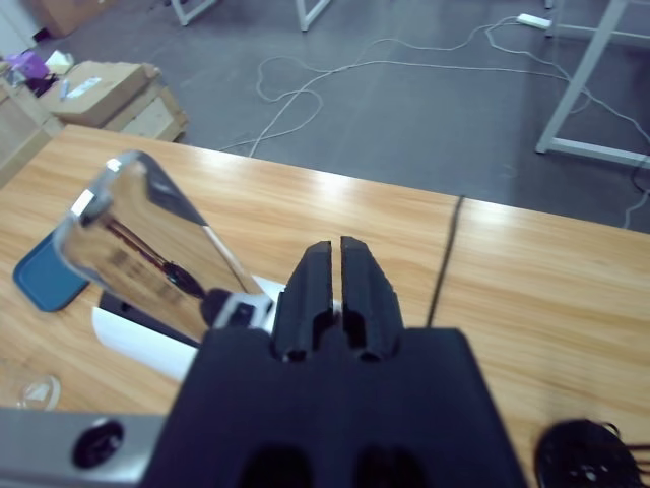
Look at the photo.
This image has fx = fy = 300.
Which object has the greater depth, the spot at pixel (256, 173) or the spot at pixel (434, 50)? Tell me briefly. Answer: The spot at pixel (434, 50) is the farther one.
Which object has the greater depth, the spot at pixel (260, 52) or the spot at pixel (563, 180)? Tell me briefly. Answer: The spot at pixel (260, 52) is the farther one.
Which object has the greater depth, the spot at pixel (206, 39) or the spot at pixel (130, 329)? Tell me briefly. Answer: The spot at pixel (206, 39) is the farther one.
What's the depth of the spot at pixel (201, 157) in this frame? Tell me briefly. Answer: I'd say 2.2 ft.
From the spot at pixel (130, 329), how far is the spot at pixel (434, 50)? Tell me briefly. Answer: Close to 8.6 ft.
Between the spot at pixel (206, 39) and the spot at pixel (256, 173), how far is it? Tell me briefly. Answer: 9.3 ft or so.
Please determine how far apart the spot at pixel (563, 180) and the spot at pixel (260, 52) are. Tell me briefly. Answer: They're about 7.6 ft apart.
